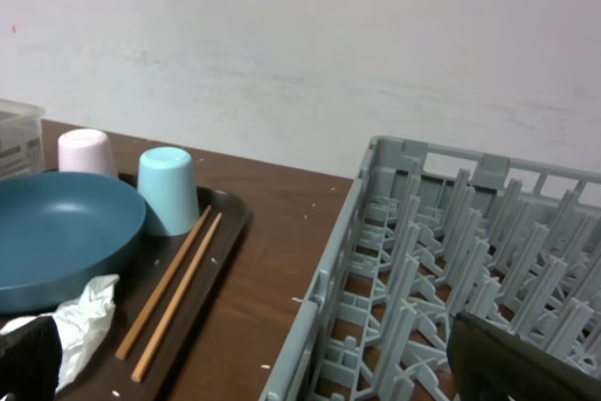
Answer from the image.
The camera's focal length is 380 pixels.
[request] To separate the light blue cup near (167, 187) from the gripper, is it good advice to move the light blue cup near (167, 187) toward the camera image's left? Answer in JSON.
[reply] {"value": "yes"}
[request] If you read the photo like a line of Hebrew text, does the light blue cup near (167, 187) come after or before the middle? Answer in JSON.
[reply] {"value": "after"}
